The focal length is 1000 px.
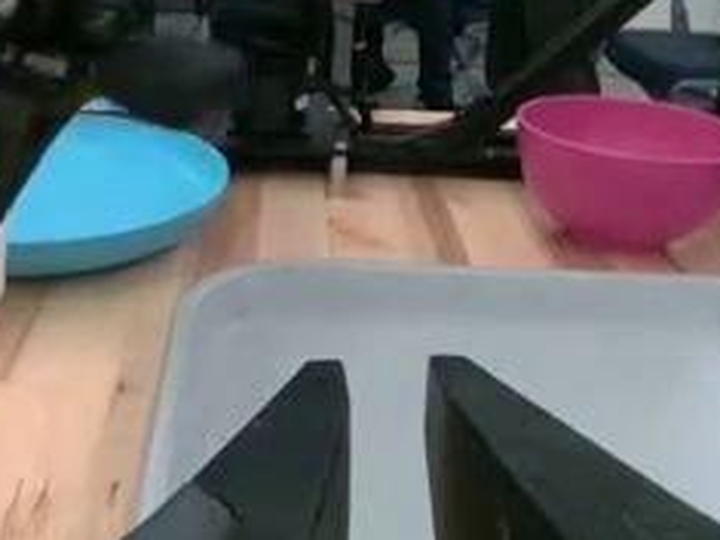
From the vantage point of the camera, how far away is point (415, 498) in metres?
0.391

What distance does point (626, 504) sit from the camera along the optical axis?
73 millimetres

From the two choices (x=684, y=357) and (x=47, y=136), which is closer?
(x=47, y=136)

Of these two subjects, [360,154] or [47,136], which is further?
[360,154]

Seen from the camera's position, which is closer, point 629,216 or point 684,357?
point 684,357

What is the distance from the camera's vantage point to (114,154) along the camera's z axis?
2.283 feet

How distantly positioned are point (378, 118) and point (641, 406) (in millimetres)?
422

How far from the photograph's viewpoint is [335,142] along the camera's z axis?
75.1 centimetres

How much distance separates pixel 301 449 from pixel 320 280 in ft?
1.490

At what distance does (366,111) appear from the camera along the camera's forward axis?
2.630 ft

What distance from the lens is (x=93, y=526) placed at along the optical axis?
357 mm

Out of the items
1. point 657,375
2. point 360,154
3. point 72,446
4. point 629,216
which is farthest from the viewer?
point 360,154

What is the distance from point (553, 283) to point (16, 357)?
0.283 metres

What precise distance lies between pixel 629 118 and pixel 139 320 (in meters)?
0.406

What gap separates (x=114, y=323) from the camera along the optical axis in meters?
0.504

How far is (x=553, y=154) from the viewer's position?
63.1 centimetres

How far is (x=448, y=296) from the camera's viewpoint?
1.794 ft

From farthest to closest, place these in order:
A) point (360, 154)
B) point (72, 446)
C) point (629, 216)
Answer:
point (360, 154) > point (629, 216) > point (72, 446)

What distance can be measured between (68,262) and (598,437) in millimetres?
288

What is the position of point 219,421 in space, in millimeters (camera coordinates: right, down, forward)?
(-61, 65, 426)

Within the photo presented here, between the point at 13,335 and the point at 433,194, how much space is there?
343mm

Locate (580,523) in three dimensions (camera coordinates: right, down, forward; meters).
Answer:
(0.015, 0.018, 0.071)

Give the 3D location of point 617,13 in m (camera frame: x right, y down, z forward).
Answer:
(0.190, -0.191, 0.740)
